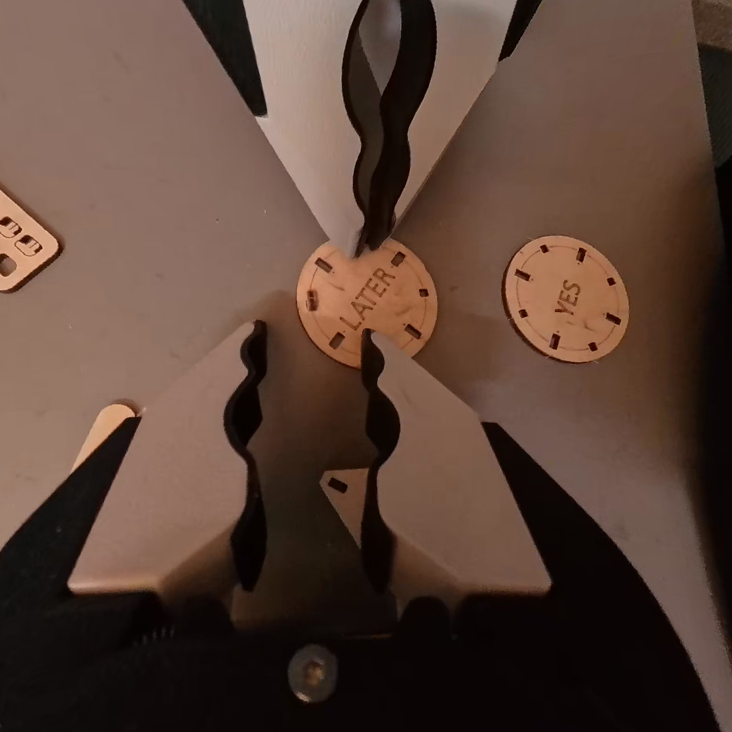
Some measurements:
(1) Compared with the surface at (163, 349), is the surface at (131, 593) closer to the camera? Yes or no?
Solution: yes
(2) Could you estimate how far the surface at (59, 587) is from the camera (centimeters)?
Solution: 5.7 centimeters
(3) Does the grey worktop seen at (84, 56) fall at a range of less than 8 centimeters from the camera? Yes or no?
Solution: no
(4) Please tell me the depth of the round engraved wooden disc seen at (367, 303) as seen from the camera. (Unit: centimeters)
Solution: 16.0 centimeters
